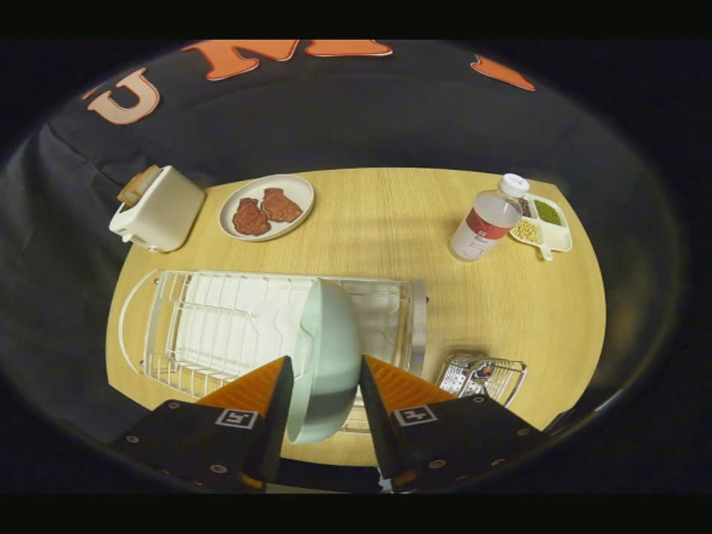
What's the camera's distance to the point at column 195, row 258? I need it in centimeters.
I'd estimate 41.4 cm.
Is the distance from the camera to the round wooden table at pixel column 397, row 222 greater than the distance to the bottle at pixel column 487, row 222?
yep
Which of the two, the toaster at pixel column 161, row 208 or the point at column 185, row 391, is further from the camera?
The more distant is the toaster at pixel column 161, row 208.
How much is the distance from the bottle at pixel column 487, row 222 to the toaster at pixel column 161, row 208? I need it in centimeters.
It's about 55.4 cm.
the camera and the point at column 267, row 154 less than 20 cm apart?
nope
